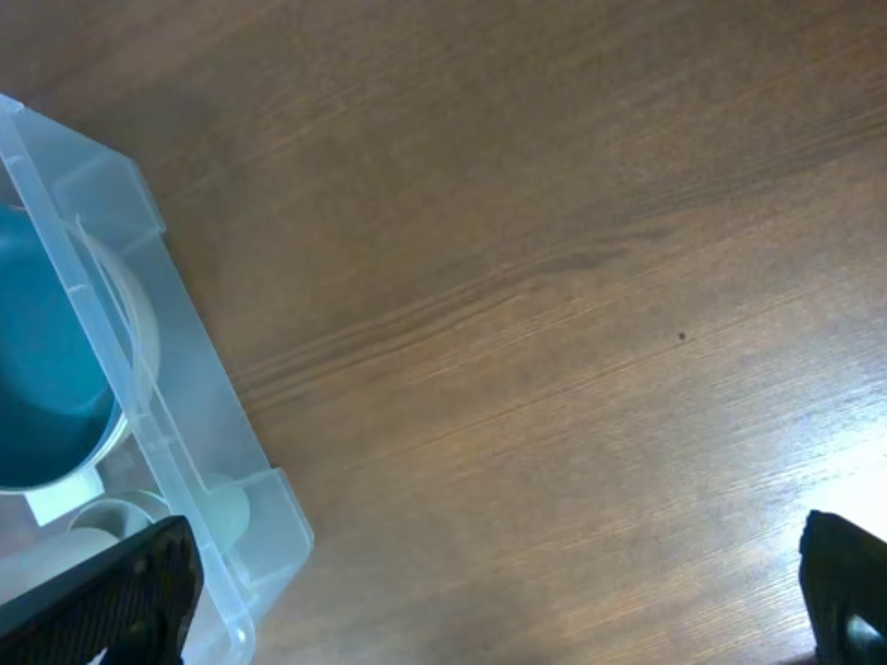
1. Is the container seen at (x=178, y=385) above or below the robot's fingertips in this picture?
In the picture, the container seen at (x=178, y=385) is above the robot's fingertips.
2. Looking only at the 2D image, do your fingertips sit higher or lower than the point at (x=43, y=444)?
In the 2D image, the fingertips appear lower than the point at (x=43, y=444).
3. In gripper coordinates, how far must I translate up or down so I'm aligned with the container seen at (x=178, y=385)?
The up/down offset of the container seen at (x=178, y=385) from the tool axis, in the gripper's frame, is 133 millimeters down.
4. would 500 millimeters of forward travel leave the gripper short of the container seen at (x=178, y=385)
no
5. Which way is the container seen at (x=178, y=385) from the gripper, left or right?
Compared with the jaws, the container seen at (x=178, y=385) is off to the left.
